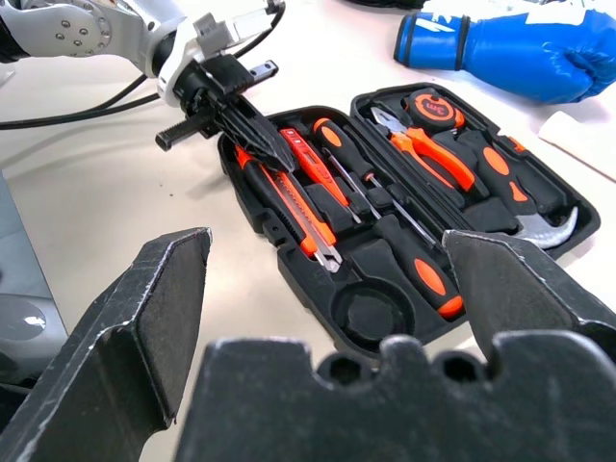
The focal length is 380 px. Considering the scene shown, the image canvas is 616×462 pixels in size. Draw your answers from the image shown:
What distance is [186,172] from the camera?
342 mm

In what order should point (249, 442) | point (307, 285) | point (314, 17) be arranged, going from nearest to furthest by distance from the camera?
point (249, 442) < point (307, 285) < point (314, 17)

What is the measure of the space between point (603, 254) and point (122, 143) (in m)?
0.45

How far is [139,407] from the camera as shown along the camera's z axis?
64mm

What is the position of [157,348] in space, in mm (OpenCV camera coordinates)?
(-25, 20, 63)

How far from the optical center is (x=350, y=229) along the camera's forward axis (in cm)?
30.5

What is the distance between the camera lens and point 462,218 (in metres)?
0.31

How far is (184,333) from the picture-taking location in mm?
76

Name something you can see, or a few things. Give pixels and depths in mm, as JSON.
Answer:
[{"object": "utility knife", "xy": [294, 205], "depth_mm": 305}]

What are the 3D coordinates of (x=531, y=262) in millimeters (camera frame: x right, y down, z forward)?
(43, 6, 69)

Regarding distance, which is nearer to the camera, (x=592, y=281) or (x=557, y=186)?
(x=592, y=281)

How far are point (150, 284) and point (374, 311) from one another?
0.22 metres

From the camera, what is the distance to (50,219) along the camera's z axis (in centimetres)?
29.2

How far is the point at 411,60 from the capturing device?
0.49 m

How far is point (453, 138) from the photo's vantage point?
39.8 cm

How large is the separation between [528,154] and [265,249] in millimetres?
289

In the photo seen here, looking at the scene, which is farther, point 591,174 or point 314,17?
point 314,17

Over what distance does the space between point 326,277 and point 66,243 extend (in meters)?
0.20
